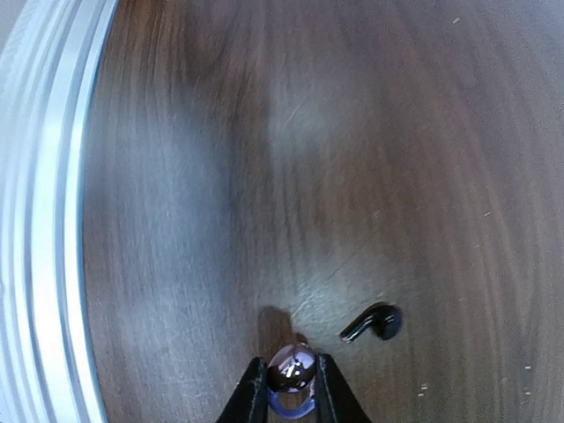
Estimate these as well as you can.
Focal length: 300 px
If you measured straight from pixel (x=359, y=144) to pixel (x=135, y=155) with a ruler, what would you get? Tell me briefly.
Around 12.9 cm, point to point.
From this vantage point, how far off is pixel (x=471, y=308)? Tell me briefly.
It's about 14.8 cm away.
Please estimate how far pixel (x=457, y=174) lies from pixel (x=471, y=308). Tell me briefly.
About 8.2 cm.
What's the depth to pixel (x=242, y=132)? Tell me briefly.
16.1 cm or so.
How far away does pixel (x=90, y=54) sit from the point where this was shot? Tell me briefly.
17.0 cm.
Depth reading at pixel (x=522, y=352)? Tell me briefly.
It's about 14.3 cm away.
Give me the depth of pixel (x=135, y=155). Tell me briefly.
Estimated at 15.6 cm.
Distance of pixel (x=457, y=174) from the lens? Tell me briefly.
Around 16.4 cm.
